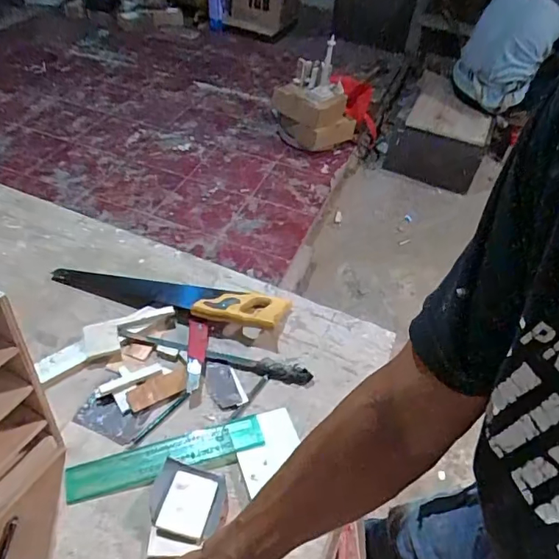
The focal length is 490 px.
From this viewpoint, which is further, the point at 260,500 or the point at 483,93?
the point at 483,93

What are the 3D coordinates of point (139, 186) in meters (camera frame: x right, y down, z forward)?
(-0.613, -0.407, 2.126)

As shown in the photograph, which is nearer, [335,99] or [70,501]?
[70,501]

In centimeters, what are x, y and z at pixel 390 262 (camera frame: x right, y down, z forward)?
(46.0, -7.2, 202.0)

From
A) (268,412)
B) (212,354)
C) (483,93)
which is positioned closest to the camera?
(268,412)

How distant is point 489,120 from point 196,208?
4.824 ft

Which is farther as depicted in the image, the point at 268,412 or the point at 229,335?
the point at 229,335

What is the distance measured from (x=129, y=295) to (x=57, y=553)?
407mm

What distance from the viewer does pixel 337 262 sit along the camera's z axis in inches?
76.87

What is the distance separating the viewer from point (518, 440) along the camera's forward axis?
0.290 m

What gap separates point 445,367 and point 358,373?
1.511ft

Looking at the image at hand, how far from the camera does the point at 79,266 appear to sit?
89.9 centimetres

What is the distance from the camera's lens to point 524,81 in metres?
2.281

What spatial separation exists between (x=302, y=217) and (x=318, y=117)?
0.494 metres

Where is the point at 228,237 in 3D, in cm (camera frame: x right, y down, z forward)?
(-19.8, -16.1, 188.2)

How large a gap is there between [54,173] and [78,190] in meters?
0.177

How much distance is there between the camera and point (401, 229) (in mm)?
2166

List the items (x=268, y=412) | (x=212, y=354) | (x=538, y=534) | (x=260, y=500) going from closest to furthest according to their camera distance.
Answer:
(x=538, y=534) → (x=260, y=500) → (x=268, y=412) → (x=212, y=354)

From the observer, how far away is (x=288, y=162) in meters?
2.289

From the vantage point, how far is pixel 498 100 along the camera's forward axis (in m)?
2.310

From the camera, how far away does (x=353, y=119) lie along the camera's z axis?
2.382 meters

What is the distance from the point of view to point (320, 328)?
836 mm

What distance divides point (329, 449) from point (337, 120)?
2092 millimetres
